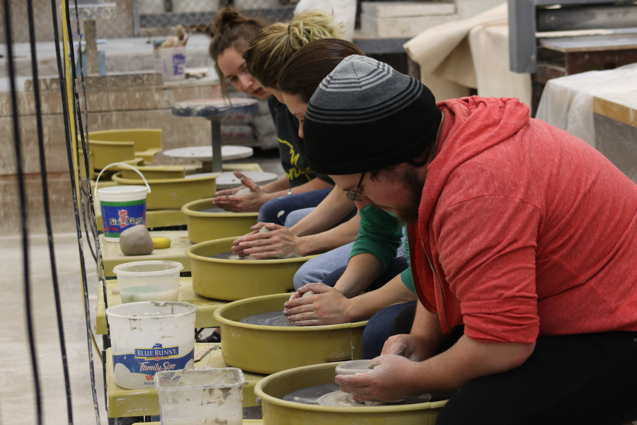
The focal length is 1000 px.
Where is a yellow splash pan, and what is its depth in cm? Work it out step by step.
Position in the image: (282, 339)
Endpoints: (221, 331), (361, 348)
Span in the image = √((361 - 221)² + (348 - 331)²) = 141 px
True span ≈ 34.5 cm
Distance = focal length × true span / span in the image = 1000 × 34.5 / 141 = 244.7 cm
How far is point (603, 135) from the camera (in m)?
3.176
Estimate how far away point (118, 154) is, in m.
4.759
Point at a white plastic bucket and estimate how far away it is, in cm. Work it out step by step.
Position in the image: (150, 340)
Endpoints: (113, 369), (195, 306)
Span in the image = √((195 - 113)² + (369 - 306)²) = 103 px
True span ≈ 25.1 cm
Distance = focal length × true span / span in the image = 1000 × 25.1 / 103 = 243.7 cm
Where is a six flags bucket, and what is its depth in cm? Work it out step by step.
Position in the image: (121, 206)
Endpoints: (112, 241), (132, 167)
Span in the image = √((132 - 112)² + (241 - 167)²) = 77 px
True span ≈ 27.0 cm
Distance = focal length × true span / span in the image = 1000 × 27.0 / 77 = 350.6 cm
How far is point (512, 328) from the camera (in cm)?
193.3
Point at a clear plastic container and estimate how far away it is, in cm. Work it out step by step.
Position in the image: (148, 280)
Endpoints: (117, 282), (178, 279)
Span in the image = √((178 - 117)² + (282 - 279)²) = 61 px
True span ≈ 17.4 cm
Distance = focal length × true span / span in the image = 1000 × 17.4 / 61 = 285.2 cm
